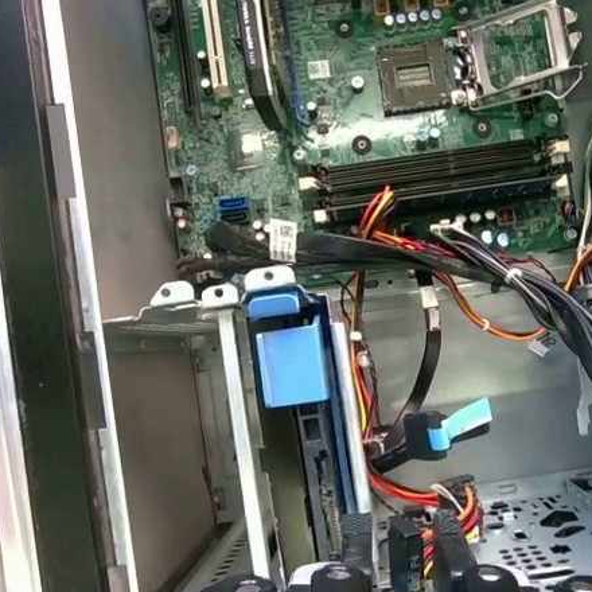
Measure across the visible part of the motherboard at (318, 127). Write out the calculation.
Real size ≈ 24.8 cm
Endpoints: (163, 127), (565, 127)
Apparent size = 565 − 163 = 402 px
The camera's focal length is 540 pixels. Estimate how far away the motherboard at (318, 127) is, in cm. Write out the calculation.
Depth = focal length × real size ÷ apparent size = 540 × 24.8 ÷ 402 = 33.3 cm
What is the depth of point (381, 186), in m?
0.321
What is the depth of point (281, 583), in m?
0.188
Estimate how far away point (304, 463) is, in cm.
18.8
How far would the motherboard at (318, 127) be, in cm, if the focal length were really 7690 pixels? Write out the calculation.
Depth = focal length × real size ÷ apparent size = 7690 × 24.8 ÷ 402 = 474.4 cm
